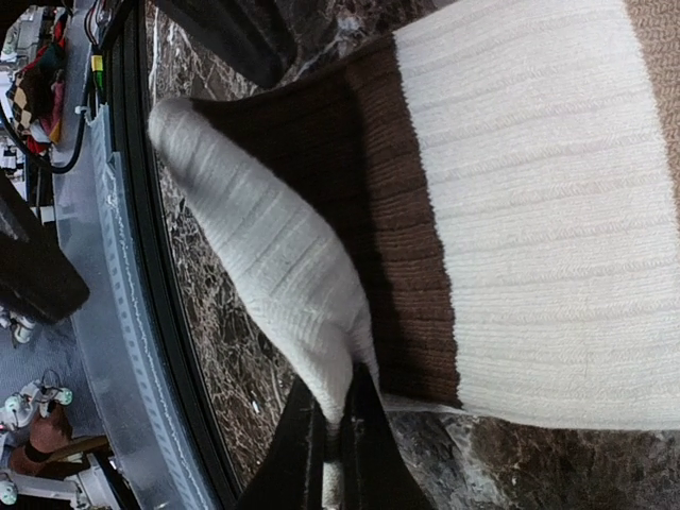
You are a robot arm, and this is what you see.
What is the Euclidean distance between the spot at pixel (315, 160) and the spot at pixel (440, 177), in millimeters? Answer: 33
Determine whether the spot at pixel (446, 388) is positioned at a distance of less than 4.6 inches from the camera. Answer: Yes
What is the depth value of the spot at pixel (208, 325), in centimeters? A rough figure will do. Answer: 15
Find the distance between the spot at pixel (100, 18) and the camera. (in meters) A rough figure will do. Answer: 0.21
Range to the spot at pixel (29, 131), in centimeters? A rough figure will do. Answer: 41
